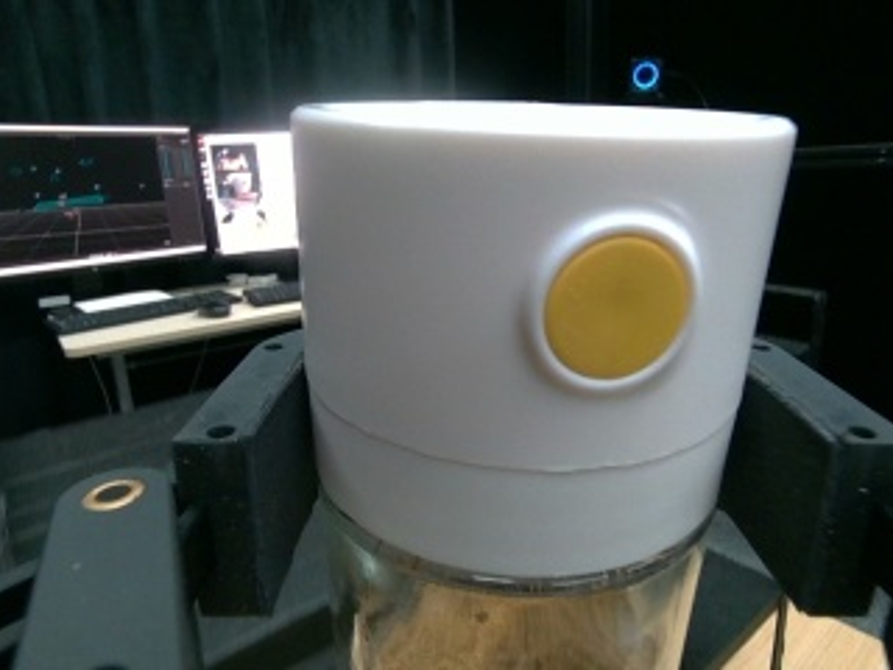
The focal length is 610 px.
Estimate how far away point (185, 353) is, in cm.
161.5
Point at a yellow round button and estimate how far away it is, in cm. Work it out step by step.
Position in the image: (620, 291)
Opposite edges: (561, 360), (670, 252)
Apparent size = √((670 - 561)² + (360 - 252)²) = 153 px
Actual size ≈ 1.3 cm
Depth = focal length · actual size / apparent size = 610 · 1.3 / 153 = 5.2 cm
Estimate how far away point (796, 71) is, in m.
1.101
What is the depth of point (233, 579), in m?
0.069
